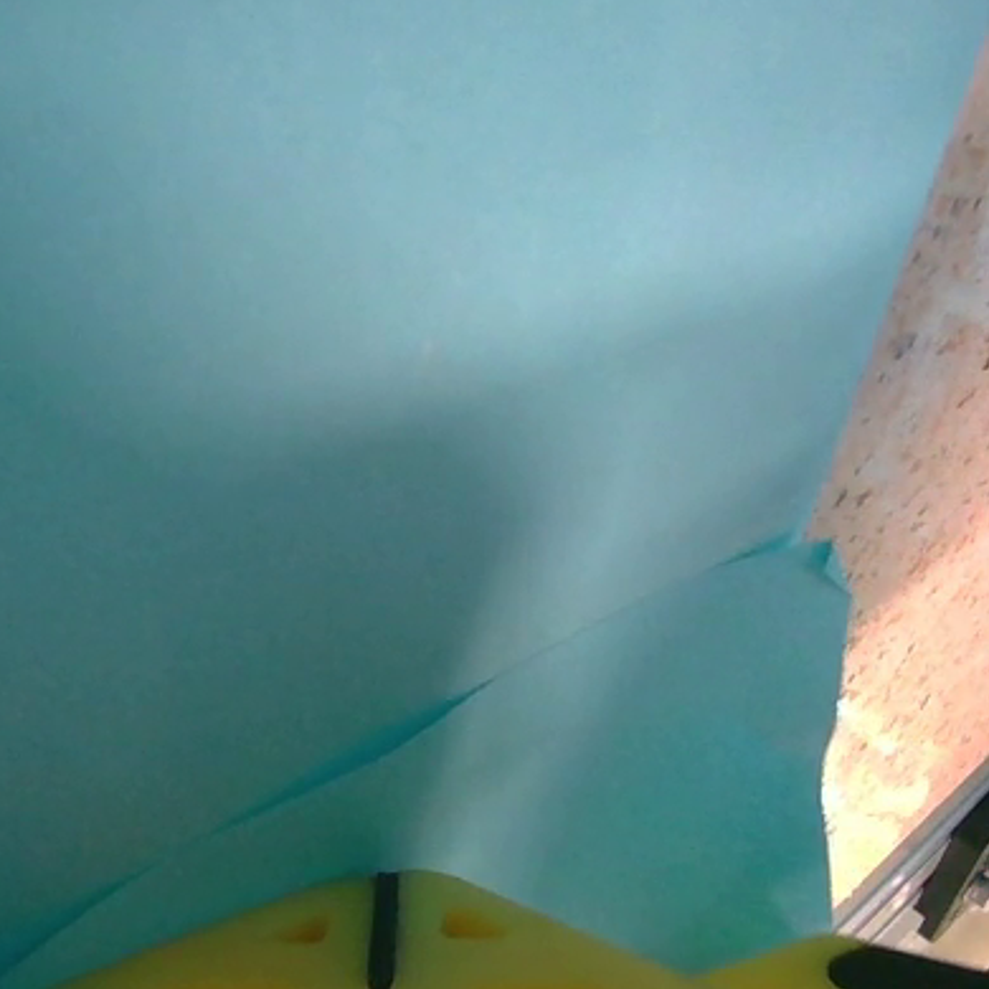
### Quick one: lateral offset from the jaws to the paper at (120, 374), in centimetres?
1.3 cm to the left

